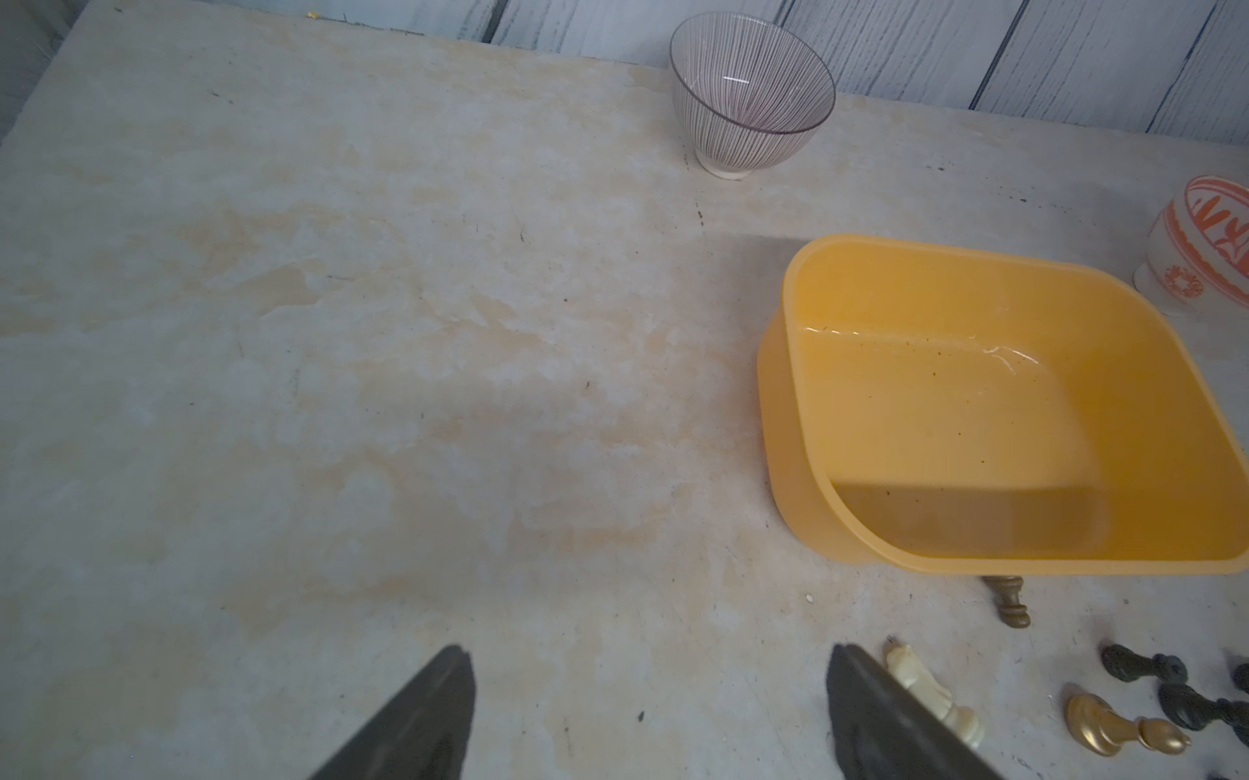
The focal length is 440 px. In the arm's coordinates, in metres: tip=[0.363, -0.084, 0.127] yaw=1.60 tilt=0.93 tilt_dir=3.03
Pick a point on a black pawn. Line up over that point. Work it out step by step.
Black pawn: pixel (1125, 664)
Where the gripper would land: (590, 644)
Error right in the picture: about 0.281 m
Error up in the picture: about -0.012 m
Picture right, in the arm's axes = (cos(yaw), sin(yaw)) = (cos(1.60), sin(1.60)) = (-0.029, 1.000)
Picture up, in the arm's axes = (-sin(yaw), cos(yaw)) = (-1.000, -0.029)
Move = error right * picture right + error up * picture up = 0.281 * (-0.029, 1.000) + (-0.012) * (-1.000, -0.029) = (0.004, 0.281) m
New position = tip + move = (0.363, -0.084) + (0.004, 0.281) = (0.367, 0.197) m
Distance to move = sqrt(0.004^2 + 0.281^2) = 0.281 m
Already lined up (within 0.02 m)? 0.281 >= 0.02, so no
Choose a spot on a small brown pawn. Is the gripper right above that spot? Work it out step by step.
Small brown pawn: pixel (999, 589)
Where the gripper would land: (590, 644)
Error right in the picture: about 0.220 m
Error up in the picture: about 0.024 m
Picture right, in the arm's axes = (cos(yaw), sin(yaw)) = (cos(1.60), sin(1.60)) = (-0.029, 1.000)
Picture up, in the arm's axes = (-sin(yaw), cos(yaw)) = (-1.000, -0.029)
Move = error right * picture right + error up * picture up = 0.220 * (-0.029, 1.000) + 0.024 * (-1.000, -0.029) = (-0.030, 0.219) m
New position = tip + move = (0.363, -0.084) + (-0.030, 0.219) = (0.333, 0.135) m
Distance to move = sqrt((-0.030)^2 + 0.219^2) = 0.221 m
Lined up (within 0.02 m)? 0.221 >= 0.02, so no
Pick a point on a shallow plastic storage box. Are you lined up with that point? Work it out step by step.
Shallow plastic storage box: pixel (995, 426)
Where the gripper would land: (590, 644)
Error right in the picture: about 0.252 m
Error up in the picture: about 0.115 m
Picture right, in the arm's axes = (cos(yaw), sin(yaw)) = (cos(1.60), sin(1.60)) = (-0.029, 1.000)
Picture up, in the arm's axes = (-sin(yaw), cos(yaw)) = (-1.000, -0.029)
Move = error right * picture right + error up * picture up = 0.252 * (-0.029, 1.000) + 0.115 * (-1.000, -0.029) = (-0.122, 0.249) m
New position = tip + move = (0.363, -0.084) + (-0.122, 0.249) = (0.241, 0.165) m
Distance to move = sqrt((-0.122)^2 + 0.249^2) = 0.277 m
Lined up (within 0.02 m)? 0.277 >= 0.02, so no
